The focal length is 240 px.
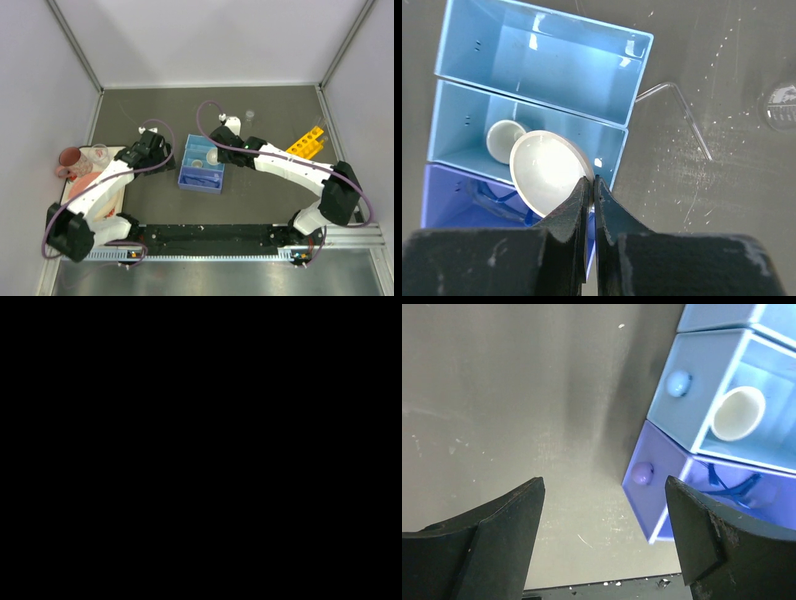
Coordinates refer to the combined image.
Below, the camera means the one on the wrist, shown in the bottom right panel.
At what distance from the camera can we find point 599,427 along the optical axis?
0.706ft

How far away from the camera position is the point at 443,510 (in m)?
0.21

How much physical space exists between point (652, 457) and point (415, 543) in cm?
17.0

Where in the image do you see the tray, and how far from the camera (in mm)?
[679,415], 172 mm

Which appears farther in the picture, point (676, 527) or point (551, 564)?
point (551, 564)

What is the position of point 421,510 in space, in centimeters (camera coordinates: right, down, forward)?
(-16.0, 5.2, 21.1)

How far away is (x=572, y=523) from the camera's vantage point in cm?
25.3

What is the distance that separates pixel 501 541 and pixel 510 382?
133mm

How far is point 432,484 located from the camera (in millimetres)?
203

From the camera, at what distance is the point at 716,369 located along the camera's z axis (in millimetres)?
145

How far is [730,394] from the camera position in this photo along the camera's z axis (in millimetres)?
180

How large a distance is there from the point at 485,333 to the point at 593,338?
0.08 m

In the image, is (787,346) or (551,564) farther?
(551,564)

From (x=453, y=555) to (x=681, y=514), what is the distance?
0.10m

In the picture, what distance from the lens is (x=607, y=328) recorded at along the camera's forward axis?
0.18 meters

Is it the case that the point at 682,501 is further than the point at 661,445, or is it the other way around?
the point at 661,445

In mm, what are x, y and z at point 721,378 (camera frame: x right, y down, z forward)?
(70, -43, 139)

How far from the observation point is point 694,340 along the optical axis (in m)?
0.17
